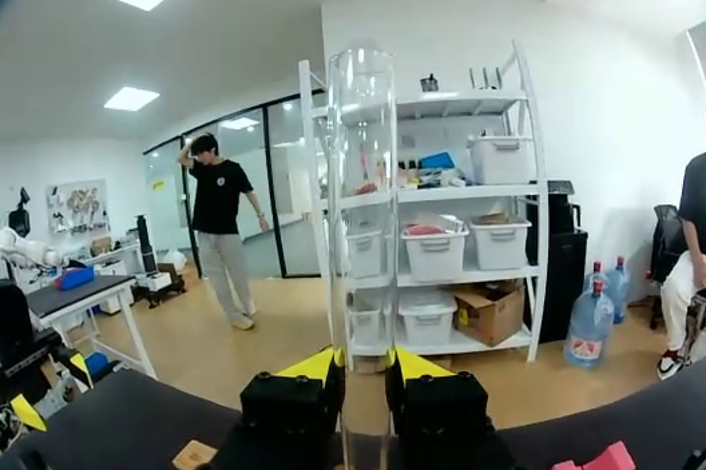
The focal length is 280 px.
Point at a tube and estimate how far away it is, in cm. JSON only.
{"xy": [361, 94], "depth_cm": 8.0}
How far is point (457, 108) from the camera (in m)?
1.427
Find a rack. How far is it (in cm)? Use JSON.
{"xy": [475, 103], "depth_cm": 128.4}
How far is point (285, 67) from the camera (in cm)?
288.9
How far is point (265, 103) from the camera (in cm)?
317.5
